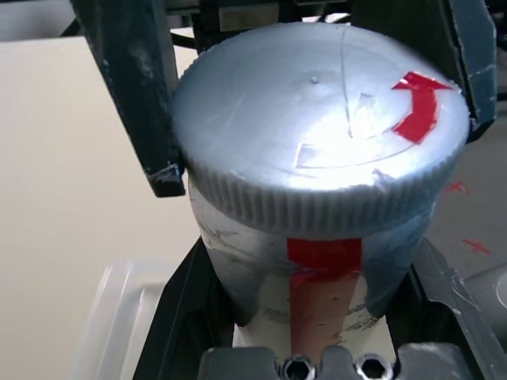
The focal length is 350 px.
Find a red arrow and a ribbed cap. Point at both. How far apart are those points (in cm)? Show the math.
Red arrow: at (416, 126), depth ≈ 5.9 cm
Ribbed cap: at (319, 131), depth ≈ 5.9 cm
Gap across the image ≈ 1.7 cm
Depth gap = 5.9 − 5.9 = 0.0 cm
Distance = √(gap across the image² + depth gap²) = √(1.7² + 0.0²) = 1.7 cm
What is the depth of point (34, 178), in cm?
36.8
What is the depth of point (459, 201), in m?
1.105
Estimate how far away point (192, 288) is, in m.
0.086
